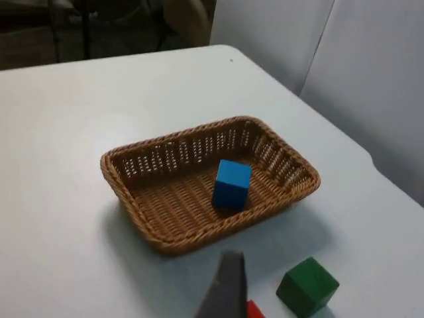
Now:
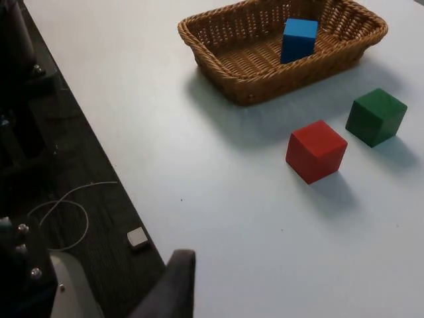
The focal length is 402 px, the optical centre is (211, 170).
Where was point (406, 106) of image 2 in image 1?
[338, 284]
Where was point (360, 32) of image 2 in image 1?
[293, 176]
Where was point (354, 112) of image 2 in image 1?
[286, 284]
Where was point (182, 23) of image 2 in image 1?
[106, 157]
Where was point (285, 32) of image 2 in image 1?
[217, 177]
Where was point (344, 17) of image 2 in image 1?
[277, 157]
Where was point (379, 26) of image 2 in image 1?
[311, 177]
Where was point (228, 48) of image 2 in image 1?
[157, 180]
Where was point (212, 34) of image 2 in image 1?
[140, 164]
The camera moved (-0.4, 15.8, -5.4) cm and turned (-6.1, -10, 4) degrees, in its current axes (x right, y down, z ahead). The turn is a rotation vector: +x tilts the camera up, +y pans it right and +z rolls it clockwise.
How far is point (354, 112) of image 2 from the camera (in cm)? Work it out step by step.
Same point in image 1: (286, 284)
Lens distortion: small
With the camera's turn undone = (286, 284) rotated by (6.1, 10, -4) degrees = (366, 235)
Disparity in y = 235 - 112 = 123 px
Pixels from centre = 235 - 170 = 65 px
Depth = (focal length * move down - pixels from centre * move ahead) / disparity = (402 * 15.8 - 65 * (-5.4)) / 123 = (6351.6 - (-351)) / 123 = 6702.6 / 123 = 54.5 cm
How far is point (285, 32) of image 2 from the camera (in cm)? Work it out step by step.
Same point in image 1: (217, 177)
Lens distortion: small
With the camera's turn undone = (217, 177) rotated by (6.1, 10, -4) degrees = (287, 131)
Disparity in y = 131 - 32 = 99 px
Pixels from centre = 131 - 170 = -39 px
Depth = (focal length * move down - pixels from centre * move ahead) / disparity = (402 * 15.8 - (-39) * (-5.4)) / 99 = (6351.6 - 210.6) / 99 = 6141 / 99 = 62.0 cm
